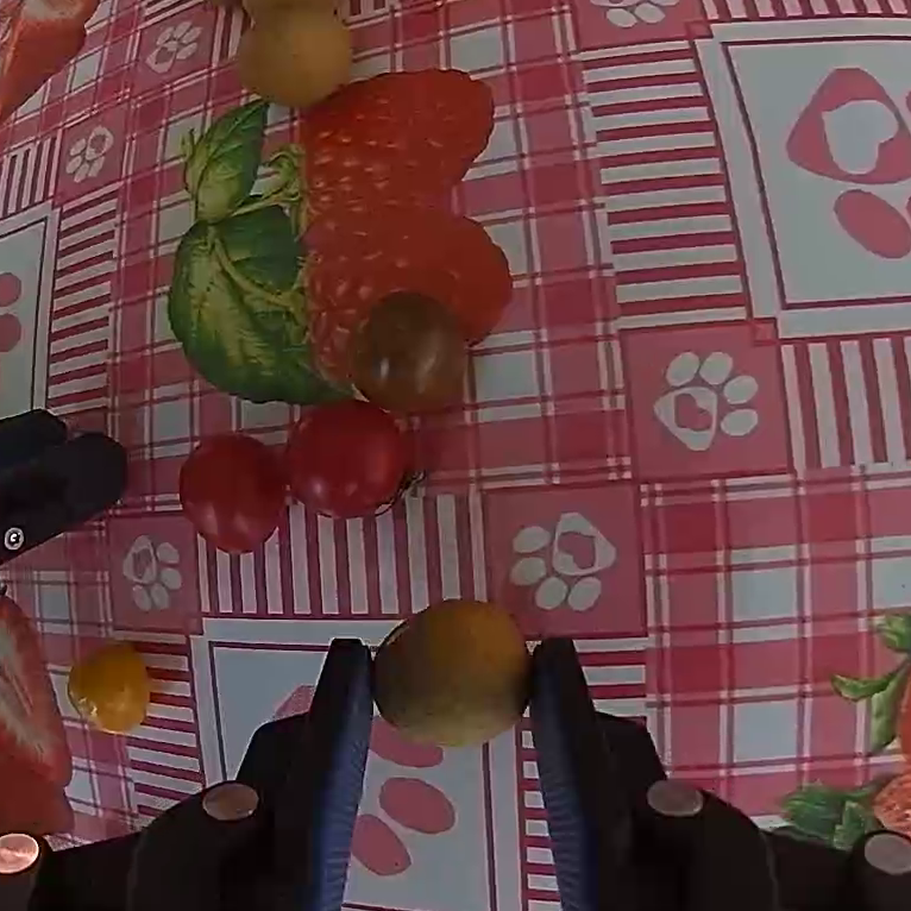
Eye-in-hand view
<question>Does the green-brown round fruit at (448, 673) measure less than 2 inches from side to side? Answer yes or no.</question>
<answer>yes</answer>
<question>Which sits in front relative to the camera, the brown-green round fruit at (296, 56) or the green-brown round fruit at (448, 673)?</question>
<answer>green-brown round fruit</answer>
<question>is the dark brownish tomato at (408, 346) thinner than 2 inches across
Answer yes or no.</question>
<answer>yes</answer>
